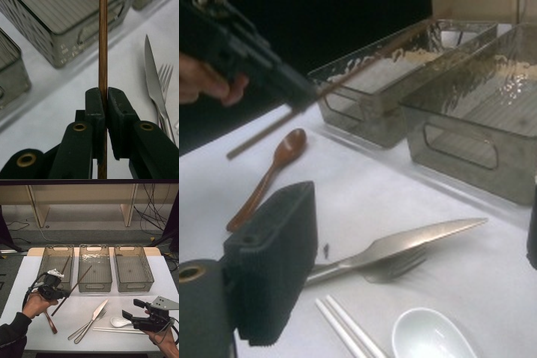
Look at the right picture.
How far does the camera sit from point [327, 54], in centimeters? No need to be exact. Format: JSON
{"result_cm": 146}
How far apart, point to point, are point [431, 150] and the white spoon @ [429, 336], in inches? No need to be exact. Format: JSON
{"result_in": 7}
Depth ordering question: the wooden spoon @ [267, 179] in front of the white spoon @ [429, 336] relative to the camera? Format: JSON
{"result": false}
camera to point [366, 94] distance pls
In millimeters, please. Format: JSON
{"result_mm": 374}
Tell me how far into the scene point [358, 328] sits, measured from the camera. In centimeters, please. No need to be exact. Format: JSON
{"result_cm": 24}
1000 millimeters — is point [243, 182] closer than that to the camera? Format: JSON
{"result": true}
